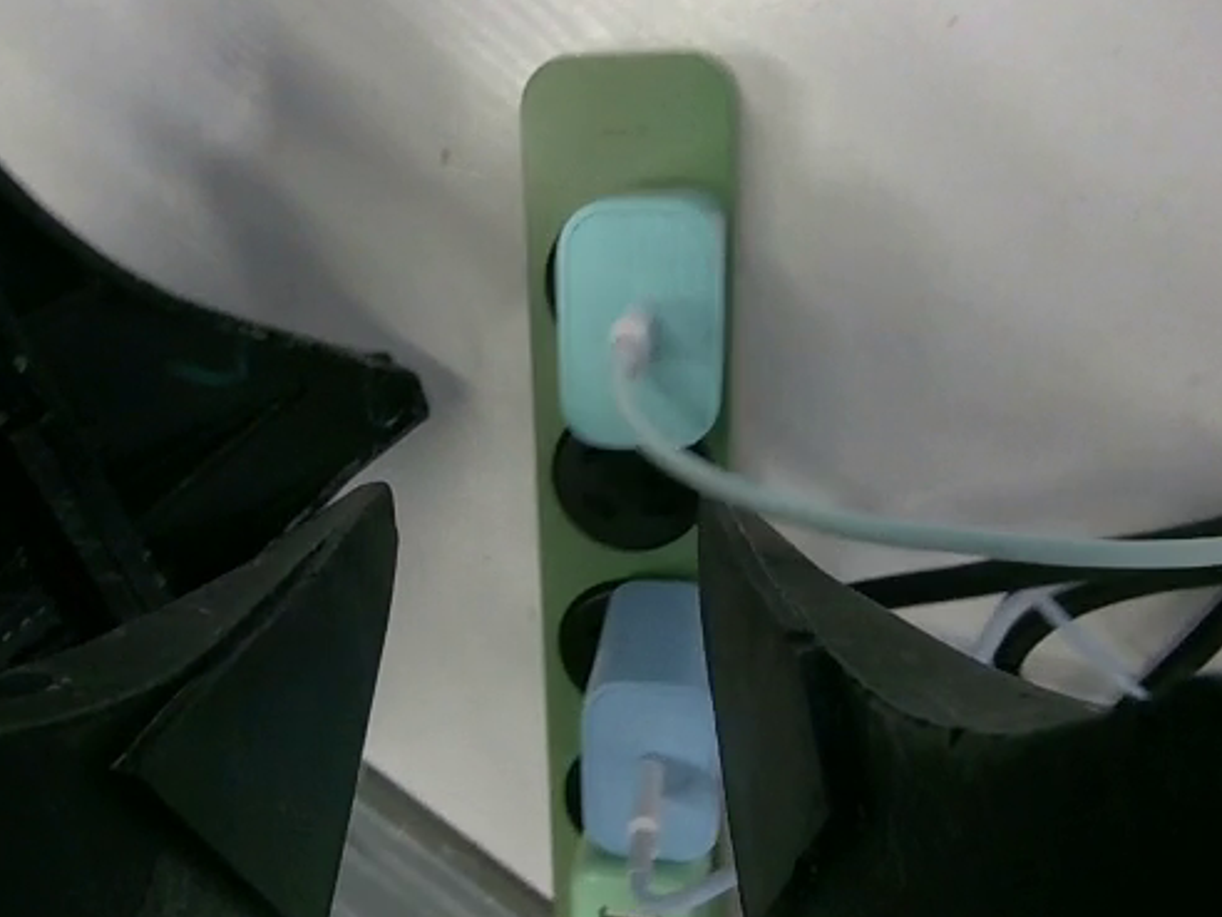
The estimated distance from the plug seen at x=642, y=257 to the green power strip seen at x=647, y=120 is 5.3 cm.
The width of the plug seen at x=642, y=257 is 2.8 cm.
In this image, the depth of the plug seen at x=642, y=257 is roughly 16.3 cm.
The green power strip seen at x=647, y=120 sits 20.4 cm from the camera.
